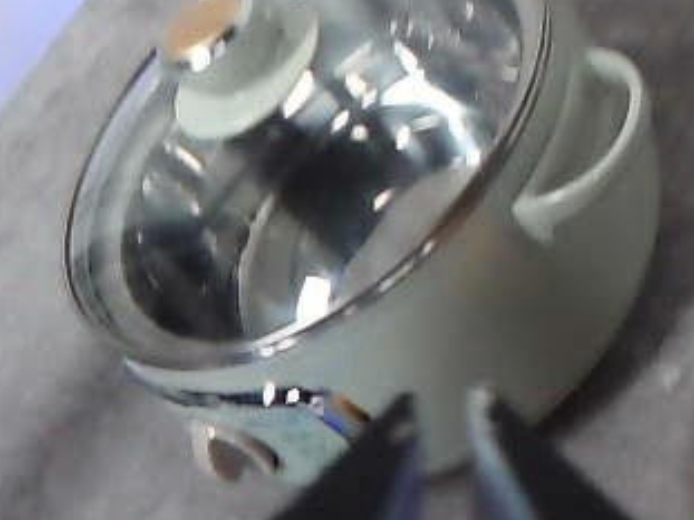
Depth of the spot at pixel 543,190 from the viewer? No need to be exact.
345 mm

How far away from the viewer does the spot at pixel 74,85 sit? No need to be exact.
870 mm

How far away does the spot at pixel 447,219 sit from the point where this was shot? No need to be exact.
339 mm

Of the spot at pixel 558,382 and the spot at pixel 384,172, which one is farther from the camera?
the spot at pixel 384,172

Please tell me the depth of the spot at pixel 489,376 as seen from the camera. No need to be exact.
380 mm

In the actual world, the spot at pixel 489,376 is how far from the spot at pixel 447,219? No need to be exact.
73 mm

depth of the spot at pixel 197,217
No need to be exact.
498 mm

